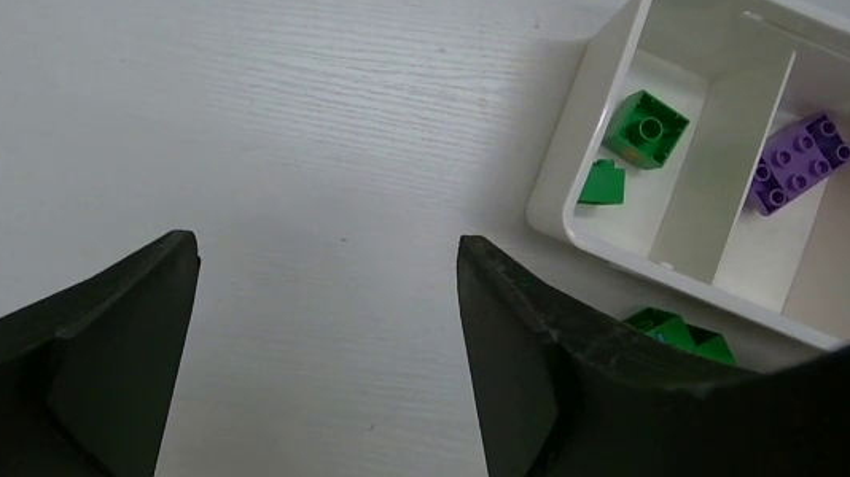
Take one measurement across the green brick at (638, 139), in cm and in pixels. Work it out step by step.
Real size ≈ 3.7 cm
Opposite edges: (625, 160), (663, 103)
Size in the image = √((663 − 625)² + (160 − 103)²) = 69 px
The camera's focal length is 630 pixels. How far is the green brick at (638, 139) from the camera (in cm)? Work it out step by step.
Distance = focal length × real size ÷ size in the image = 630 × 3.7 ÷ 69 = 33.8 cm
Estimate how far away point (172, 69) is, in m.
0.36
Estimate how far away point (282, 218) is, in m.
0.36
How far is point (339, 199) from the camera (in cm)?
35.9
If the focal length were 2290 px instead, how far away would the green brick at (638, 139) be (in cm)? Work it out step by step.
Distance = focal length × real size ÷ size in the image = 2290 × 3.7 ÷ 69 = 122.8 cm
